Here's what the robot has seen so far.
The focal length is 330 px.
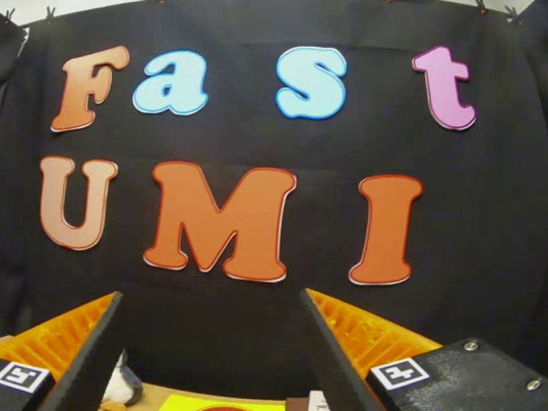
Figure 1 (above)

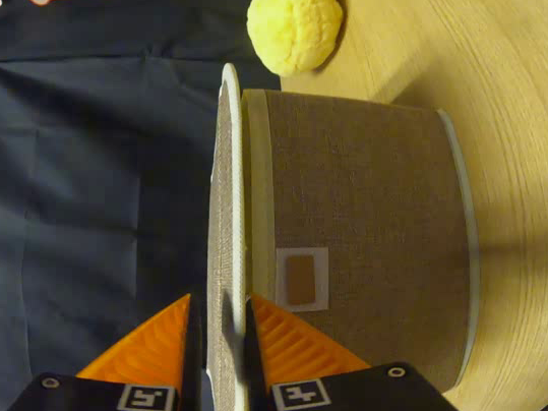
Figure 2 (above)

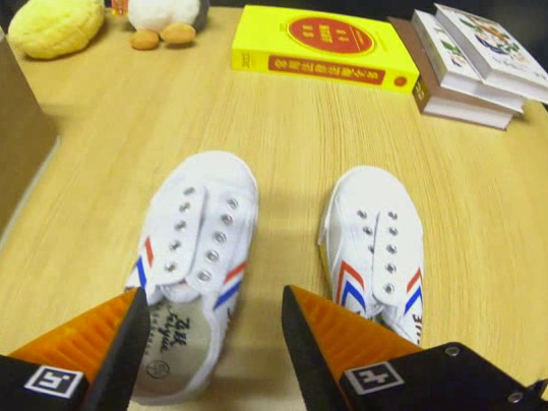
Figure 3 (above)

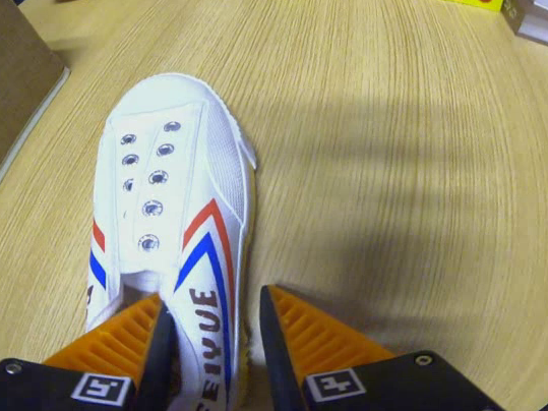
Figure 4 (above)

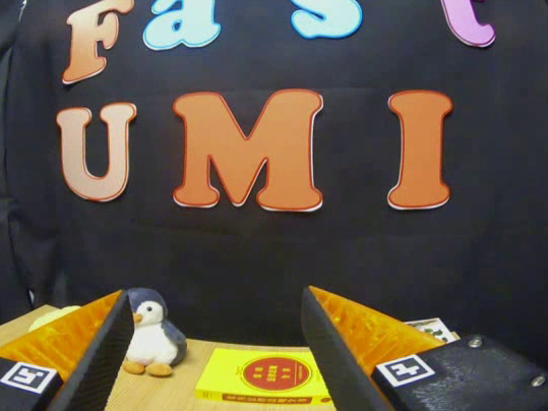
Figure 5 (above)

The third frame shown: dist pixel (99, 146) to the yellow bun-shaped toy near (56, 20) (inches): 10.5
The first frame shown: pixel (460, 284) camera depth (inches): 28.8
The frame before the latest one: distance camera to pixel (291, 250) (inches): 7.0
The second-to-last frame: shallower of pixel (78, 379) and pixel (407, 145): pixel (78, 379)
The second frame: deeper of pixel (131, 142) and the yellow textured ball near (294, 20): pixel (131, 142)
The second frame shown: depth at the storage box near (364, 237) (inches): 7.0
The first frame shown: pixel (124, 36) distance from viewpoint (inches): 35.3
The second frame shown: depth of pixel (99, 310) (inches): 33.2
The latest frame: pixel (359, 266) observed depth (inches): 29.6
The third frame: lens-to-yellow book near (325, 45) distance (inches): 15.9
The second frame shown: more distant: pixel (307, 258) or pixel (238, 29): pixel (238, 29)
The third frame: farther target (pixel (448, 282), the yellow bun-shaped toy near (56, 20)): yellow bun-shaped toy near (56, 20)
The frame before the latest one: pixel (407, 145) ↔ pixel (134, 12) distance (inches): 13.3
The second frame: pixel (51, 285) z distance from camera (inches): 32.4
